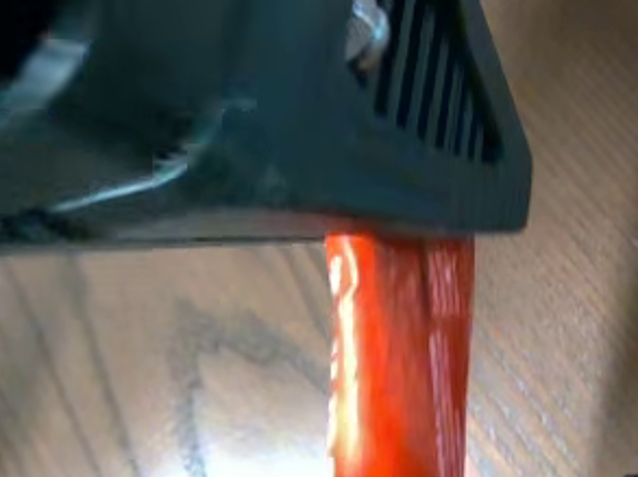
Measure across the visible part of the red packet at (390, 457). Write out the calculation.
True span ≈ 1.9 cm
Opposite edges: (332, 457), (464, 457)
Span in pixels = 464 − 332 = 132 px
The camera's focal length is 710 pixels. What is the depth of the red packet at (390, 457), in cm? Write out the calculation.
Distance from the camera = focal length × true span / span in pixels = 710 × 1.9 / 132 = 10.2 cm
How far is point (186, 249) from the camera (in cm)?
25.0
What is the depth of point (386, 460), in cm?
9.5
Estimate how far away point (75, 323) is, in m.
0.25
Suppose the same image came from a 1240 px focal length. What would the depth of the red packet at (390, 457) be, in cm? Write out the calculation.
Distance from the camera = focal length × true span / span in pixels = 1240 × 1.9 / 132 = 17.8 cm
